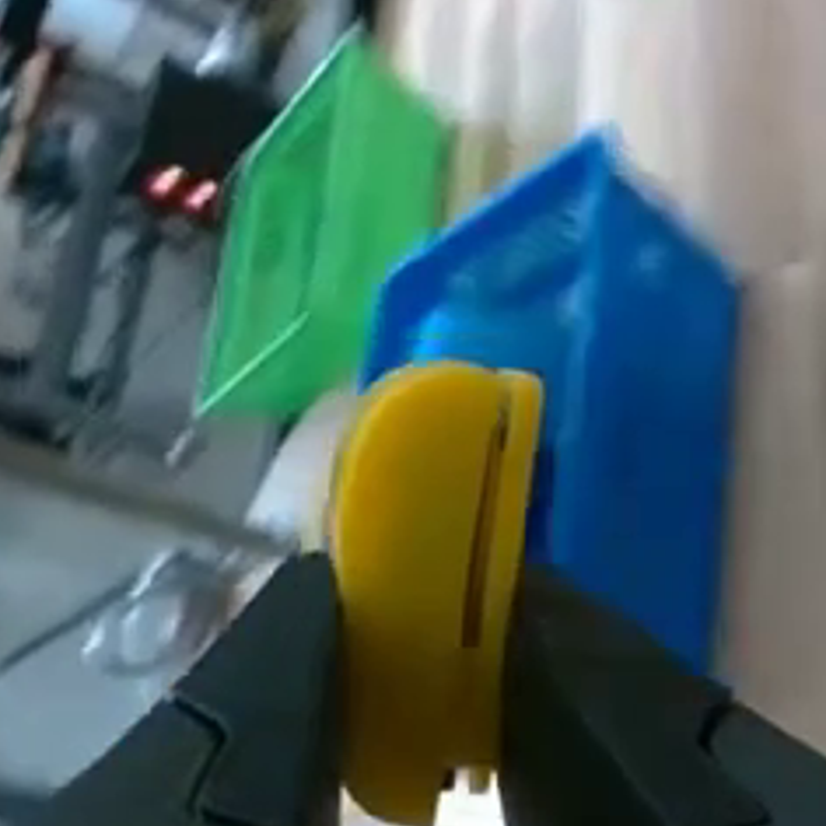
the yellow tape roll at x=432, y=582 breadth	1.4 cm
length of the yellow tape roll at x=432, y=582	3.9 cm
viewer distance to the yellow tape roll at x=432, y=582	9.3 cm
